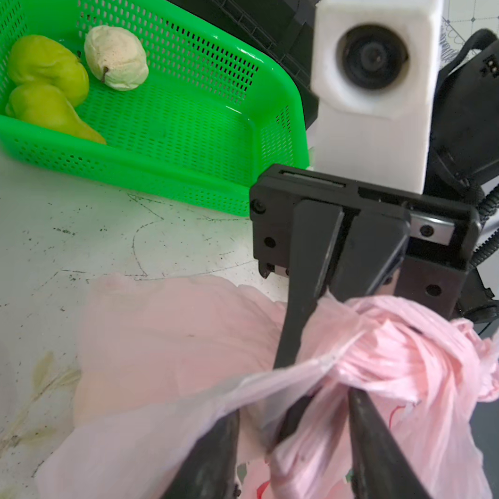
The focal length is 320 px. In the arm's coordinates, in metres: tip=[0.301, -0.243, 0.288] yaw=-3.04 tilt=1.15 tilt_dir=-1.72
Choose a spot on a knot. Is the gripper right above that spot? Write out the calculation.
Knot: at (401, 356)
Going straight down, the gripper lands at: (294, 405)
Offset right in the image ≈ 0.023 m
Offset up in the image ≈ 0.011 m
Image right, in the arm's axes = (cos(yaw), sin(yaw)) = (cos(-3.04), sin(-3.04)) = (-0.995, -0.101)
Image up, in the arm's axes = (-sin(yaw), cos(yaw)) = (0.101, -0.995)
Move = offset right × image right + offset up × image up = 0.023 × (-0.995, -0.101) + 0.011 × (0.101, -0.995) = (-0.022, -0.013) m
Target = tip + move = (0.301, -0.243) + (-0.022, -0.013) = (0.279, -0.256) m
Length of the move = √((-0.022)² + (-0.013)²) = 0.026 m
Lined up (within 0.02 m)? 0.026 ≥ 0.02, so no
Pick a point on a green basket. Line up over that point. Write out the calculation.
Green basket: at (161, 172)
Going straight down, the gripper lands at: (294, 405)
Offset right in the image ≈ -0.055 m
Offset up in the image ≈ 0.211 m
Image right, in the arm's axes = (cos(yaw), sin(yaw)) = (cos(-3.04), sin(-3.04)) = (-0.995, -0.101)
Image up, in the arm's axes = (-sin(yaw), cos(yaw)) = (0.101, -0.995)
Move = offset right × image right + offset up × image up = -0.055 × (-0.995, -0.101) + 0.211 × (0.101, -0.995) = (0.076, -0.204) m
Target = tip + move = (0.301, -0.243) + (0.076, -0.204) = (0.377, -0.447) m
Length of the move = √(0.076² + (-0.204)²) = 0.218 m
Lined up to begin with (within 0.02 m)? 0.218 ≥ 0.02, so no
